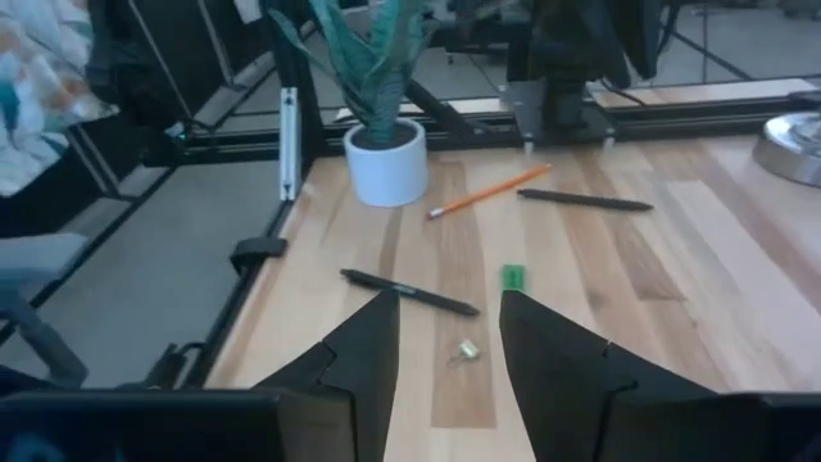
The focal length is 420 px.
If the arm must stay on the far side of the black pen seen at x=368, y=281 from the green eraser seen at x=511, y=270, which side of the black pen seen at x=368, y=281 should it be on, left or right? left
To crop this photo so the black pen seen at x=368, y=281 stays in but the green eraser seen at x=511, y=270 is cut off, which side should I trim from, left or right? right
